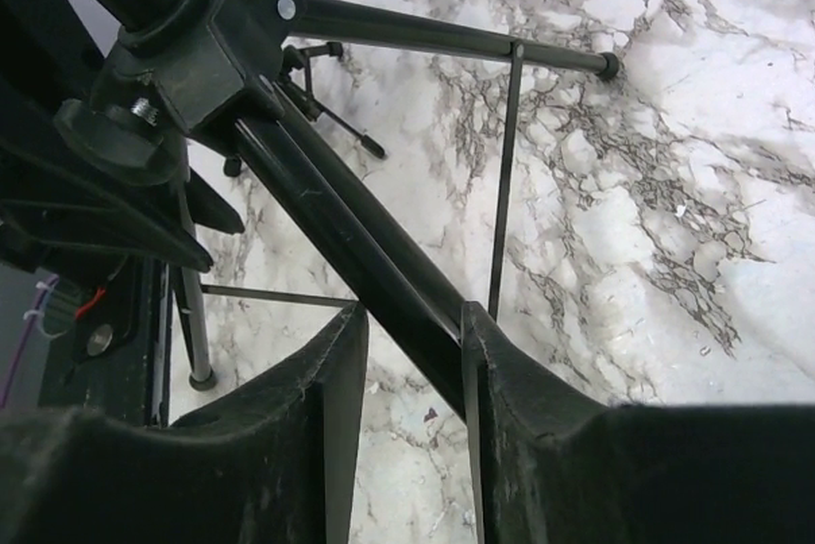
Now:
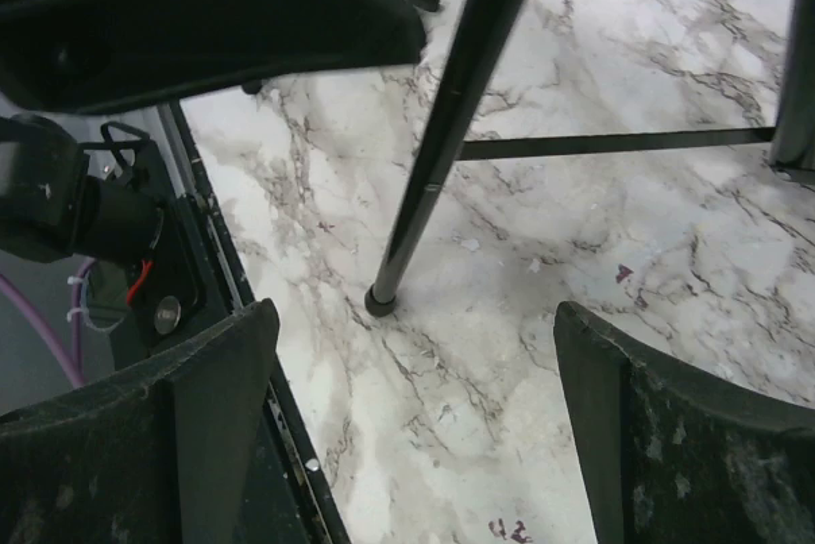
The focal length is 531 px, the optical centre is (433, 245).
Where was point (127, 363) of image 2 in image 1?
[54, 372]
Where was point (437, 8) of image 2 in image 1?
[383, 156]
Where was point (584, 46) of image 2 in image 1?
[468, 223]
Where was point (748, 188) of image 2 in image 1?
hidden
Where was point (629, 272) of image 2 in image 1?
[435, 415]
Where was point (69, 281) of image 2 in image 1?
[38, 285]
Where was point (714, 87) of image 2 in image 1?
[540, 286]
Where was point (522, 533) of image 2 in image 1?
out of view
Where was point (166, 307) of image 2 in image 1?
[101, 333]
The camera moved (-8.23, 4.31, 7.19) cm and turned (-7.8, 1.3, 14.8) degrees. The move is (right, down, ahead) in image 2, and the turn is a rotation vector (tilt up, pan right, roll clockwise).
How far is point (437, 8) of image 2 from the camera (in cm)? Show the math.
In image 1: (383, 156)
Lens distortion: small
Without the rotation = (383, 156) rotated by (7.8, -1.3, -14.8) degrees = (338, 98)
Disparity in x = 338 - 437 = -99 px
Pixels from centre = 338 - 433 = -95 px
Depth = (focal length * move right - pixels from centre * move ahead) / disparity = (531 * (-8.23) - (-95) * 7.19) / (-99) = (-4370.13 - (-683.05)) / (-99) = -3687.08 / (-99) = 37.2 cm
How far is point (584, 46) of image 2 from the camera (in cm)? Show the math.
In image 1: (468, 223)
Lens distortion: small
Without the rotation = (468, 223) rotated by (7.8, -1.3, -14.8) degrees = (440, 144)
Disparity in x = 440 - 584 = -144 px
Pixels from centre = 440 - 433 = 7 px
Depth = (focal length * move right - pixels from centre * move ahead) / disparity = (531 * (-8.23) - 7 * 7.19) / (-144) = (-4370.13 - 50.33) / (-144) = -4420.46 / (-144) = 30.7 cm
